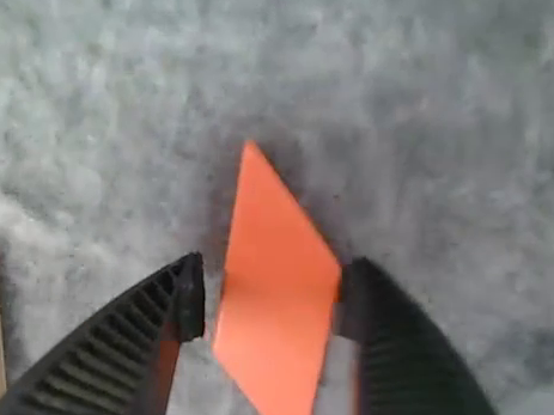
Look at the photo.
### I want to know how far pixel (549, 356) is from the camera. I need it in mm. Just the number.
136

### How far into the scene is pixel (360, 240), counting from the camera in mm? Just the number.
128

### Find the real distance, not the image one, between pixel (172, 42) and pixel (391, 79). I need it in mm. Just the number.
48

